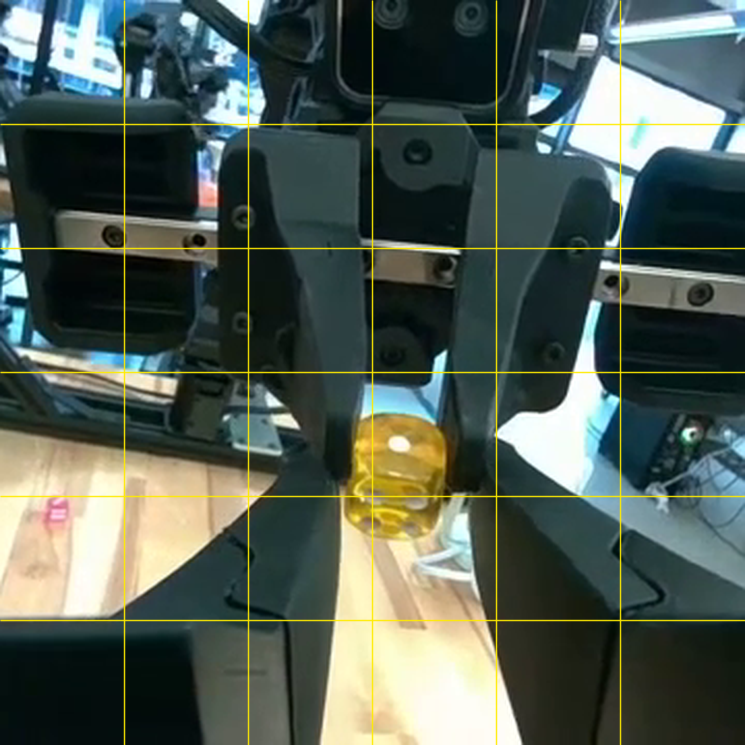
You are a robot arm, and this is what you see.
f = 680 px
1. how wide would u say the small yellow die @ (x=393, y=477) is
1.3 cm
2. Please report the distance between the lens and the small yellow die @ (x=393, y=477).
9.1 cm
